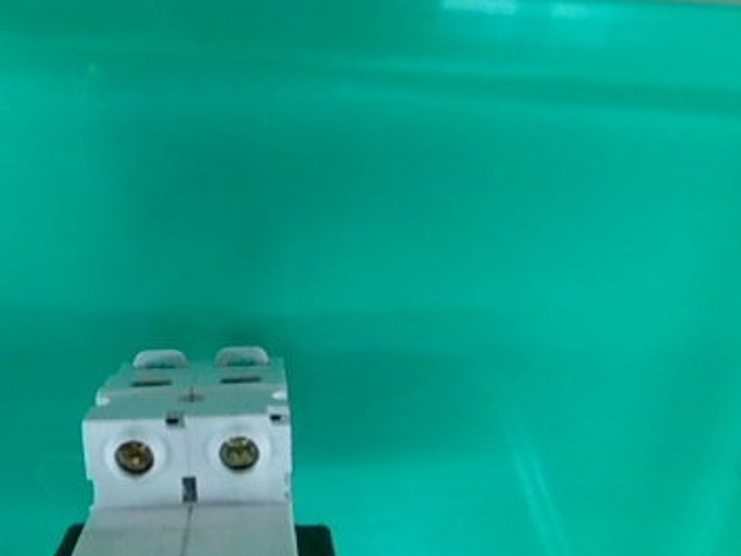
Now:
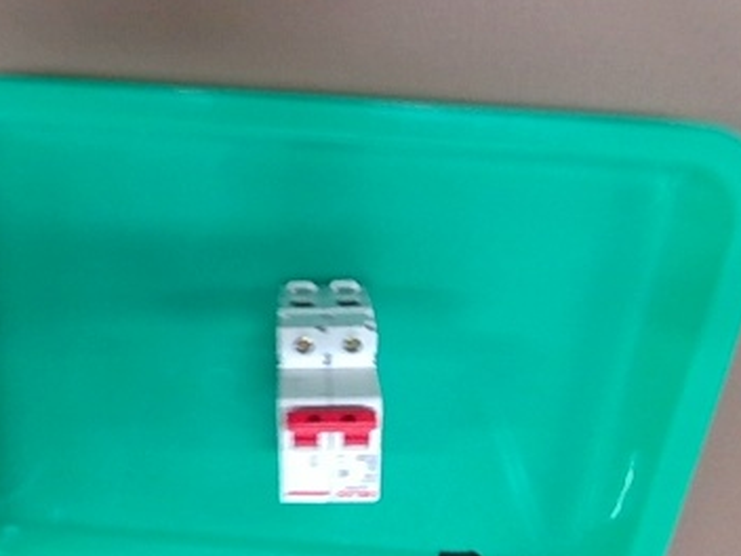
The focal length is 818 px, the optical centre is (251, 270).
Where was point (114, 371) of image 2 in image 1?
out of view
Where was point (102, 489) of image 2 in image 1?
out of view
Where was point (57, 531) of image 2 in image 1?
out of view
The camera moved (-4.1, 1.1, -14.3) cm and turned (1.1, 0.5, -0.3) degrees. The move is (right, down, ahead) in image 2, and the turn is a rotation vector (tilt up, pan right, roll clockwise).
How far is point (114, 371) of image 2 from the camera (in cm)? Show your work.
Same point in image 1: out of view, so can't triangulate
Estimated depth ≈ 35.4 cm
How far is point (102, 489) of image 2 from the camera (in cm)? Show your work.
Same point in image 1: out of view, so can't triangulate
Estimated depth ≈ 38.0 cm
